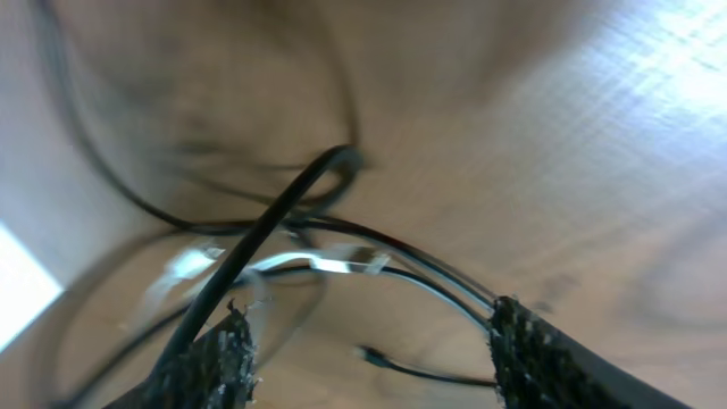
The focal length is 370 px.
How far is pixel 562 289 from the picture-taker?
17.1cm

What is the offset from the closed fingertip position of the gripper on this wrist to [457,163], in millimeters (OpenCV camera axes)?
(37, -50, 46)

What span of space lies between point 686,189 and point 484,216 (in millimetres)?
66

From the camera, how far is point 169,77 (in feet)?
0.548

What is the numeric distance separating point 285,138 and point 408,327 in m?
0.166

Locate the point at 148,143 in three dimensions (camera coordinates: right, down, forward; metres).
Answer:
(-0.124, -0.035, 0.214)

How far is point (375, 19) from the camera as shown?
113 mm

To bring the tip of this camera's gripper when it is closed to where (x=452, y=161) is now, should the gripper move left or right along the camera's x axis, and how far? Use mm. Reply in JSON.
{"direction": "right", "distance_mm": 36}

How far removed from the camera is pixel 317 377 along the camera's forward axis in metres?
0.471

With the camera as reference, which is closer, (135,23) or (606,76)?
(606,76)

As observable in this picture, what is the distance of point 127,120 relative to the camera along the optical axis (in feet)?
0.674

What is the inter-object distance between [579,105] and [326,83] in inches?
3.32

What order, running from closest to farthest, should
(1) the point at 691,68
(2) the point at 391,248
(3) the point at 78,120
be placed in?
1. (1) the point at 691,68
2. (2) the point at 391,248
3. (3) the point at 78,120

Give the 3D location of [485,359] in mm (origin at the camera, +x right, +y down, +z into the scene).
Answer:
(30, 37, 86)

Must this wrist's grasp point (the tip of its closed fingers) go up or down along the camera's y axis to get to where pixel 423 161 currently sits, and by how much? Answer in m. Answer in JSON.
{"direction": "up", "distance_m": 0.051}

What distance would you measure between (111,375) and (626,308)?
2.946 feet

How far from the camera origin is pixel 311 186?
186 millimetres

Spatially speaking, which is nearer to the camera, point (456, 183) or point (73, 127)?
point (456, 183)

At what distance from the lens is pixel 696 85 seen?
0.310ft

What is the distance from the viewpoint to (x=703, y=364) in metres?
0.172

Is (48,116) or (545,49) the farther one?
(48,116)

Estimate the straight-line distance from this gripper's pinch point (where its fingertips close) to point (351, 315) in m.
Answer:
0.196

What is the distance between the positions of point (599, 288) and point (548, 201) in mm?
57

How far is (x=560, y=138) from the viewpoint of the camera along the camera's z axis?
0.118m

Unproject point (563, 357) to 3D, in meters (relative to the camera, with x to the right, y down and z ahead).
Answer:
(0.037, 0.028, 0.066)

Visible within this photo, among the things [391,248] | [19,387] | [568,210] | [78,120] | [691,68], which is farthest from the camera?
[19,387]

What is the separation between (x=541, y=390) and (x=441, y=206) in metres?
0.103
